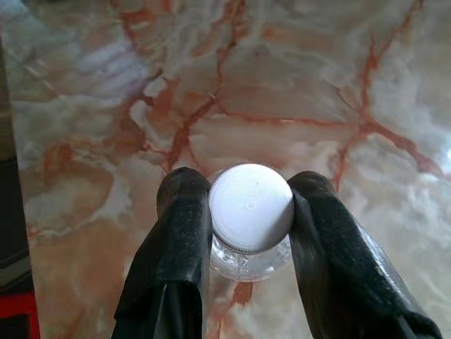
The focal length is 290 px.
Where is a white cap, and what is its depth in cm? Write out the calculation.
Location: (251, 197)
Opposite edges: (251, 164), (251, 253)
Span in pixels = 253 − 164 = 89 px
Real span ≈ 2.8 cm
Depth = focal length × real span / span in pixels = 290 × 2.8 / 89 = 9.1 cm
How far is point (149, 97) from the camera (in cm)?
31.3
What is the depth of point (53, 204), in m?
0.275
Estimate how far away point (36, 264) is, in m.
0.253
